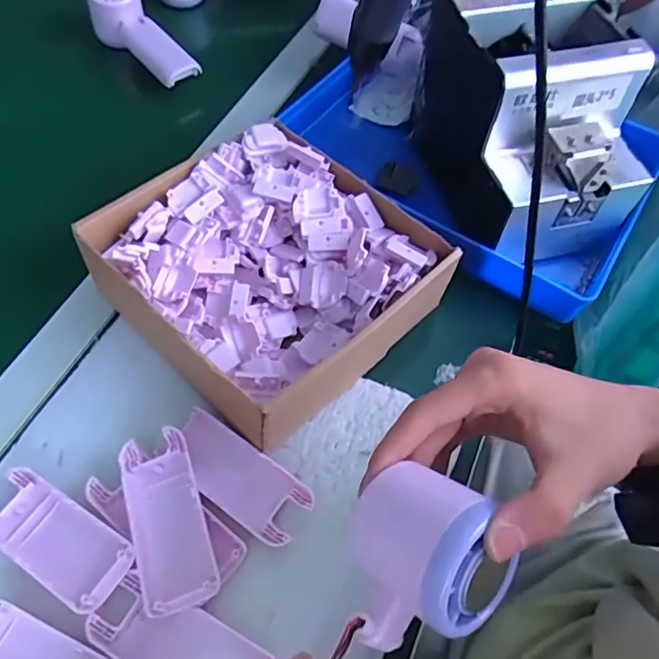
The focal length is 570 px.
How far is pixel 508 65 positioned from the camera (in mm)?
394

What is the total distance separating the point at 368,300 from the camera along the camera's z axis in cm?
40.1

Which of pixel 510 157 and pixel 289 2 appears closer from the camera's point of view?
pixel 510 157

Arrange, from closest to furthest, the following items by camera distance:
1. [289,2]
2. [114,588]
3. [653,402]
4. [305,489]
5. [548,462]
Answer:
[548,462], [653,402], [114,588], [305,489], [289,2]

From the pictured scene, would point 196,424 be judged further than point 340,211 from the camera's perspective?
No

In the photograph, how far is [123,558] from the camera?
329 mm

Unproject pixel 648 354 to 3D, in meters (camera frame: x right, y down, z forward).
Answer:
(0.282, 0.022, 0.502)

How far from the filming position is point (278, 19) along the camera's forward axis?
28.03 inches

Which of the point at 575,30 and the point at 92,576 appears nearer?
the point at 92,576

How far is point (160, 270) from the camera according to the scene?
0.415 metres

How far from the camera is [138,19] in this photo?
62.1cm

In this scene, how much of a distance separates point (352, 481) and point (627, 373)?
12.06 inches

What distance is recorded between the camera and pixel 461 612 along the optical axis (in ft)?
0.740

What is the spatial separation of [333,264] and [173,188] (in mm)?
135

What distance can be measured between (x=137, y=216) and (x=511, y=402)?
0.292 meters

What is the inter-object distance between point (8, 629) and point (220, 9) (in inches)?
27.82

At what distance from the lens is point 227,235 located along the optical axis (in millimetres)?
444

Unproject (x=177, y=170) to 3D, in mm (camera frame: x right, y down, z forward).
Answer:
(-116, -122, 436)

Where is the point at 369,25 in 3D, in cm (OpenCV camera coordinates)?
(2.7, -20.8, 38.9)

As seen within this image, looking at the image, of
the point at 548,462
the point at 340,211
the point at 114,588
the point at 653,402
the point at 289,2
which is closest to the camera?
the point at 548,462

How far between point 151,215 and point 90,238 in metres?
0.045

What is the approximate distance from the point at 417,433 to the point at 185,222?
25.2 cm

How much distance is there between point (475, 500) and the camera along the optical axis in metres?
0.236
